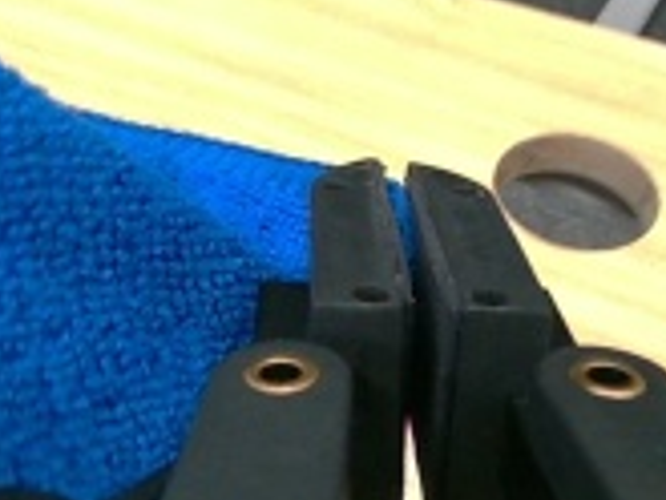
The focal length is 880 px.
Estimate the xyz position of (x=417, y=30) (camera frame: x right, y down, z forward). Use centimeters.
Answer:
(3.1, -8.2, 32.2)

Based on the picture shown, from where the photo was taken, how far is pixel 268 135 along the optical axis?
28.5cm

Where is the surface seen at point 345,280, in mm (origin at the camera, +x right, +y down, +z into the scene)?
(1, 3, 83)

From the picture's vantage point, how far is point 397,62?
1.016 ft

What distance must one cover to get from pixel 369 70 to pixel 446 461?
24.0 centimetres

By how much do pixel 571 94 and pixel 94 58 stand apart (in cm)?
16.8

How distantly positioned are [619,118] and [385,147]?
0.079 m

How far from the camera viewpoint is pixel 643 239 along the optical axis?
25.7 centimetres

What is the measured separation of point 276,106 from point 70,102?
7.0cm

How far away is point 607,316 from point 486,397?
0.171m

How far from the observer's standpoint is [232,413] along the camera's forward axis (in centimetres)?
6.7

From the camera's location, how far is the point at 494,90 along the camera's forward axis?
300 millimetres

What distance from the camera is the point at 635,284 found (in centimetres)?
24.7

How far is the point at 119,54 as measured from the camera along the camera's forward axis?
31.3cm

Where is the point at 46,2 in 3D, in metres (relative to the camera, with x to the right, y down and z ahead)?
(-0.111, -0.096, 0.334)

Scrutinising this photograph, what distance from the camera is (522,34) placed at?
12.59 inches

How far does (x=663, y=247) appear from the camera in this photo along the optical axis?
0.255 m
